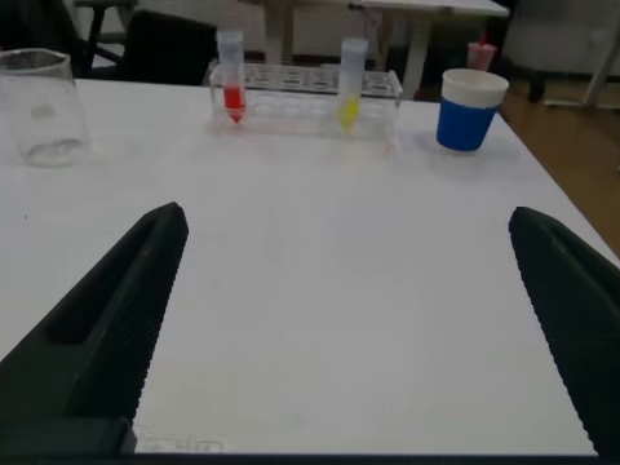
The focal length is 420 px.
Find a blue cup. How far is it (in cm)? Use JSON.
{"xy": [473, 89], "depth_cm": 48.2}
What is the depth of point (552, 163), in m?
2.130
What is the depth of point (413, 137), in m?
0.578
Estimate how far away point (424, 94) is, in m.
2.938
